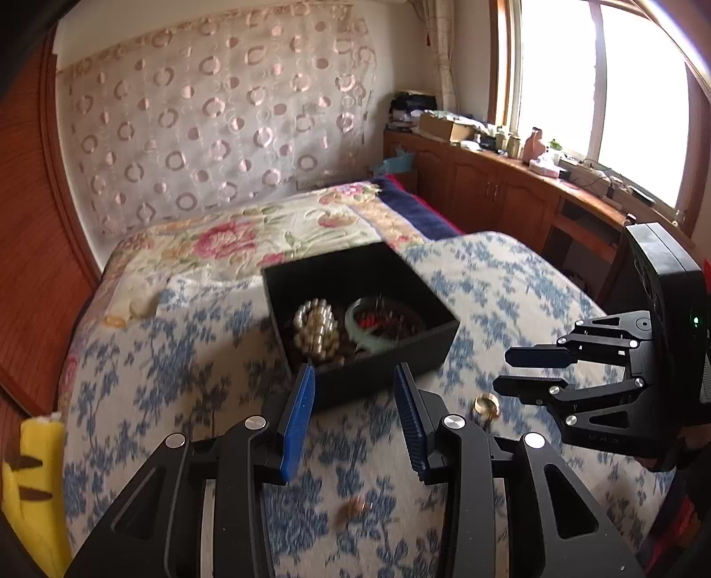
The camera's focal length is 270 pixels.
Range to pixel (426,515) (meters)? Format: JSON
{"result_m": 0.136}

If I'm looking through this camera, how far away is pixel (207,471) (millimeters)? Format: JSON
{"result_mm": 57}

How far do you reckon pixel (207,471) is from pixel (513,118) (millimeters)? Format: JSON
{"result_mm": 2227}

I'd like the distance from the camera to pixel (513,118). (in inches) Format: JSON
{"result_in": 54.1}

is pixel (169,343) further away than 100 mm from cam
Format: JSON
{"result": true}

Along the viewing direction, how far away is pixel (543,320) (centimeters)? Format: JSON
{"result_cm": 26.7}

